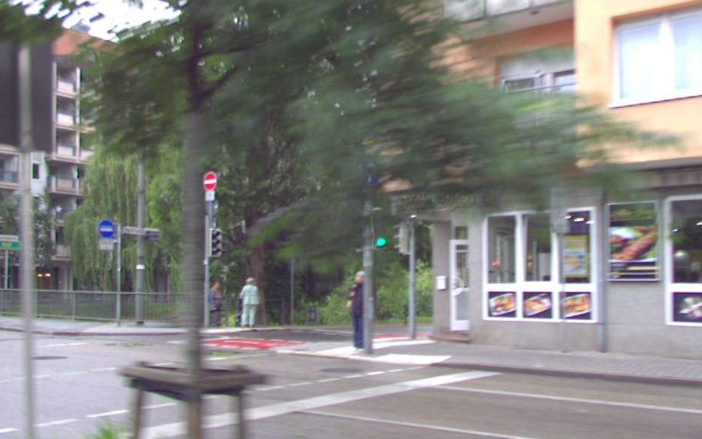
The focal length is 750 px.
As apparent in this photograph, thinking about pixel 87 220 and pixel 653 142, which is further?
pixel 87 220

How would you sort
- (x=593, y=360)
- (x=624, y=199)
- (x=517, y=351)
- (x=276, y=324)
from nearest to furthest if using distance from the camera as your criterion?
(x=624, y=199), (x=593, y=360), (x=517, y=351), (x=276, y=324)

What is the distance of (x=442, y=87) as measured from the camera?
289 cm

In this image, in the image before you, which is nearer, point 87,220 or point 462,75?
point 462,75

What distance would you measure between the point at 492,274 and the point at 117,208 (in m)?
47.2

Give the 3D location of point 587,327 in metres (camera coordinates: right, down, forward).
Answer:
(4.84, 2.13, 15.01)

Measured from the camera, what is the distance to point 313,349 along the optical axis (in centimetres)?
1810

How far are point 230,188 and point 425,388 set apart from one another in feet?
53.6

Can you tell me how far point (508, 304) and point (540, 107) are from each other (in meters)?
14.3

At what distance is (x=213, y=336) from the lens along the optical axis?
2309 centimetres

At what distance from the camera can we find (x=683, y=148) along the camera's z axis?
3091 mm

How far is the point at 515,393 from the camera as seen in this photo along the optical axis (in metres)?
11.0

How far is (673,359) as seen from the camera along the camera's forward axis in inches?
551

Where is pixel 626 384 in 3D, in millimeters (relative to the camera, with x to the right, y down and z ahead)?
(4543, 2622, 12055)

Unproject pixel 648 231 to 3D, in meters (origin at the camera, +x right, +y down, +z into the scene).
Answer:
(1.26, 0.05, 3.14)

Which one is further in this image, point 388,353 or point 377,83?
point 388,353

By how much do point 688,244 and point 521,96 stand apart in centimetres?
113

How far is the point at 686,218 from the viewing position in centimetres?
310

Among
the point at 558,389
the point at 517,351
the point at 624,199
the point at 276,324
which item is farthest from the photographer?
the point at 276,324

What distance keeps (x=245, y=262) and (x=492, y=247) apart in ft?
40.1

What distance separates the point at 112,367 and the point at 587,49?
42.3ft

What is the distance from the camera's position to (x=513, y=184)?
2731mm

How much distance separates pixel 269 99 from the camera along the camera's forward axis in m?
3.16
